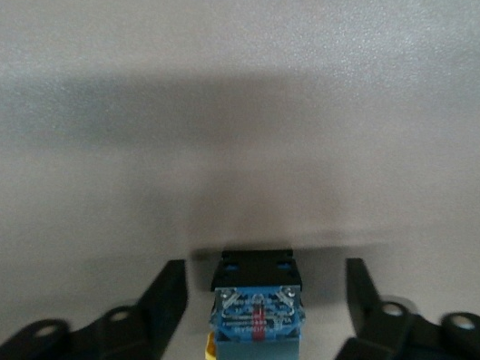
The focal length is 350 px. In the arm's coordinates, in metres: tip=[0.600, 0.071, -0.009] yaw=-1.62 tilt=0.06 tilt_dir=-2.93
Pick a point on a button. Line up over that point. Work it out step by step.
Button: at (257, 306)
Where the gripper would land: (265, 271)
Offset right in the image ≈ -0.002 m
Offset up in the image ≈ 0.004 m
Image right, in the arm's axes = (cos(yaw), sin(yaw)) = (cos(-1.62), sin(-1.62)) = (-0.049, -0.999)
Image up, in the arm's axes = (-sin(yaw), cos(yaw)) = (0.999, -0.049)
Move = offset right * image right + offset up * image up = -0.002 * (-0.049, -0.999) + 0.004 * (0.999, -0.049) = (0.004, 0.002) m
Target = tip + move = (0.600, 0.071) + (0.004, 0.002) = (0.604, 0.073) m
Distance to move = sqrt(0.004^2 + 0.002^2) = 0.004 m
Lined up before the move (within 0.02 m)? 0.004 < 0.02, so yes
